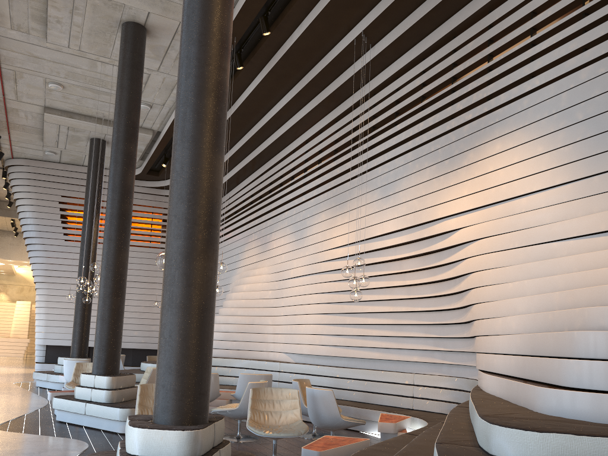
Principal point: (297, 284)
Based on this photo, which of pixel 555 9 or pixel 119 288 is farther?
pixel 119 288

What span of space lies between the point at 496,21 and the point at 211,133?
4201 mm

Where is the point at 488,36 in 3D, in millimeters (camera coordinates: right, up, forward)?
(2208, 2868, 6051)

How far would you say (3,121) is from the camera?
12.3 metres

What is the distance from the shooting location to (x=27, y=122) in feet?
40.2

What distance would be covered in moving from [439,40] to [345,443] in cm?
518

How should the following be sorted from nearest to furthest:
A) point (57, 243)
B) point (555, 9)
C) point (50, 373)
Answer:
point (555, 9) → point (50, 373) → point (57, 243)

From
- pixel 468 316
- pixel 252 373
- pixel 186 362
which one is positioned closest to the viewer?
pixel 186 362

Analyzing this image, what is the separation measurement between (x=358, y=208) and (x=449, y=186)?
78.5 inches

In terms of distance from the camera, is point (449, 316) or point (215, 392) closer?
point (449, 316)

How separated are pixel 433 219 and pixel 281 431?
126 inches

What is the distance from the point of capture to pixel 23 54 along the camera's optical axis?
9293 millimetres

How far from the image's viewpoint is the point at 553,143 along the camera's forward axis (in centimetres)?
507

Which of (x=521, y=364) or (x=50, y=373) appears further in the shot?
(x=50, y=373)

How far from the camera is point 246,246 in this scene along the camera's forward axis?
41.2ft

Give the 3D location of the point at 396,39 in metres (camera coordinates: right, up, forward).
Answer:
(1.34, 3.31, 7.07)

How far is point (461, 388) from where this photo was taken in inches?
279

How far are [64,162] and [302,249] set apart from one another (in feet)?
29.7

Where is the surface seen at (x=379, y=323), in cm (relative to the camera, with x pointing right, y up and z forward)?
(125, -60, 805)

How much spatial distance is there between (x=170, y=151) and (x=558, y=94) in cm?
1050

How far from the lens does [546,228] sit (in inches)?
198

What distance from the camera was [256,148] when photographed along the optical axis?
38.5ft

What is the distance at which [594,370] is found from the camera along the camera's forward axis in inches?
121
